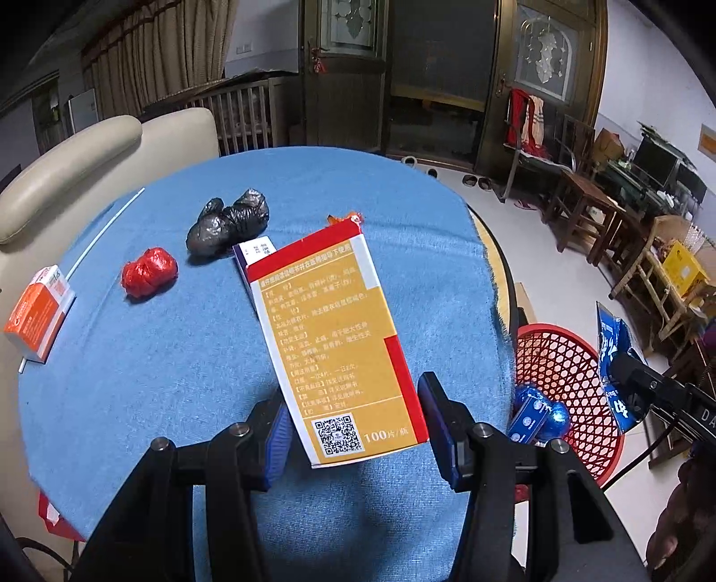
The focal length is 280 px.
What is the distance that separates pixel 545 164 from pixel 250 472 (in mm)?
2291

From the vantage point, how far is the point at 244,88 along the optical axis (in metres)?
1.41

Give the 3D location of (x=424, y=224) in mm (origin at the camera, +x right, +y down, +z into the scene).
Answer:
(97, -118, 376)

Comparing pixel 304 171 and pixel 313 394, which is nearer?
pixel 313 394

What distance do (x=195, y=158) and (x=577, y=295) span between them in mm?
1951

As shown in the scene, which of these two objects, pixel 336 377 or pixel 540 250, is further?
pixel 540 250

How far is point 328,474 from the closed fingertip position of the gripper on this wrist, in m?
0.09

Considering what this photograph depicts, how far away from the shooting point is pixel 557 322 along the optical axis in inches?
42.52

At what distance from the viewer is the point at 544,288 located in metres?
1.24

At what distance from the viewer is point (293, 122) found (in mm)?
1803

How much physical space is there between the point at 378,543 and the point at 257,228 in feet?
1.19

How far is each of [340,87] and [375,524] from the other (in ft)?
7.17

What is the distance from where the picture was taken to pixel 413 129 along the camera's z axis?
228.4 centimetres

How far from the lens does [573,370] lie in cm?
32.2

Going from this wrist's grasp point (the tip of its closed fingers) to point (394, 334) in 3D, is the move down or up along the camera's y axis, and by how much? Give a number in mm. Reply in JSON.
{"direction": "up", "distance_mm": 26}

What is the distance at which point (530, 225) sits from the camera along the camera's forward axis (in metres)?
1.68

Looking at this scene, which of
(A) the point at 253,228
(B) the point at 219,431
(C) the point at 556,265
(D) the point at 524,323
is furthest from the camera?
(C) the point at 556,265

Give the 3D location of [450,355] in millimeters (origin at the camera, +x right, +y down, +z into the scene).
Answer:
(84, 43, 233)

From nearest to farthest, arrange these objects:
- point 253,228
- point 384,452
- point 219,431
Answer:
1. point 384,452
2. point 219,431
3. point 253,228

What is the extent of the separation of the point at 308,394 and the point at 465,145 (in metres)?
3.00

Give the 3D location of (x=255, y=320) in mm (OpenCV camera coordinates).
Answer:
(-98, 13, 252)

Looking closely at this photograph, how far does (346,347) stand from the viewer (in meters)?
0.09

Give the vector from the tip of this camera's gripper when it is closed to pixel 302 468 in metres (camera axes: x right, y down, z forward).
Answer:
(-0.038, 0.077, 0.034)

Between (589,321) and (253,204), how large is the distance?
1.59 meters

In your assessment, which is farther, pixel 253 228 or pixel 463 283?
pixel 253 228

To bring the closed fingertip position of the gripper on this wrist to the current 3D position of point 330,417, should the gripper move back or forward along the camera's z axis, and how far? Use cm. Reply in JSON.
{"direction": "back", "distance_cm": 4.4}

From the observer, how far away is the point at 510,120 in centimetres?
166.1
